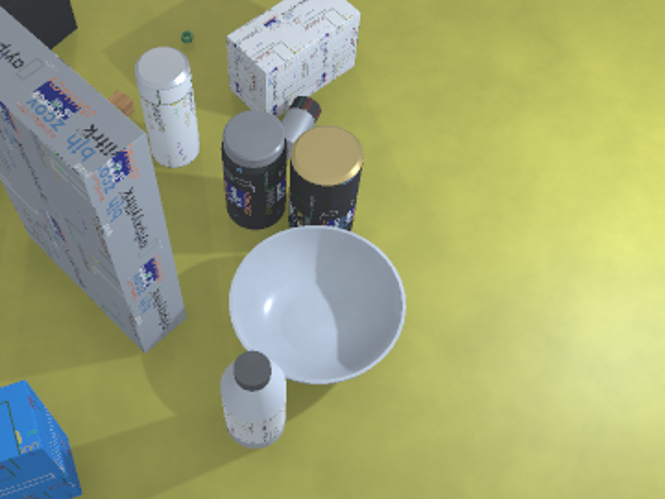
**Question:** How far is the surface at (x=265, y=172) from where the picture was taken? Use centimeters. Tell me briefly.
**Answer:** The distance from the camera to the surface at (x=265, y=172) is 78.4 cm.

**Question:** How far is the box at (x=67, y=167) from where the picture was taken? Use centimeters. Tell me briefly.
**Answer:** The distance from the camera to the box at (x=67, y=167) is 54.9 cm.

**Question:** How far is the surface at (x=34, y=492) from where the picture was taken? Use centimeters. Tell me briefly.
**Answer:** The distance from the camera to the surface at (x=34, y=492) is 67.2 cm.

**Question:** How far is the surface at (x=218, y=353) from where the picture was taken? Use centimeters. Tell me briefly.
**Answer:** The distance from the camera to the surface at (x=218, y=353) is 80.3 cm.

